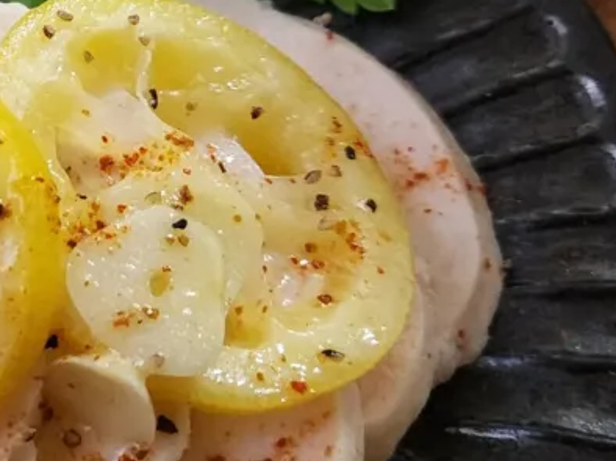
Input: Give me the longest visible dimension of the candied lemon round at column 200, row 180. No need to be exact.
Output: 0.06 m
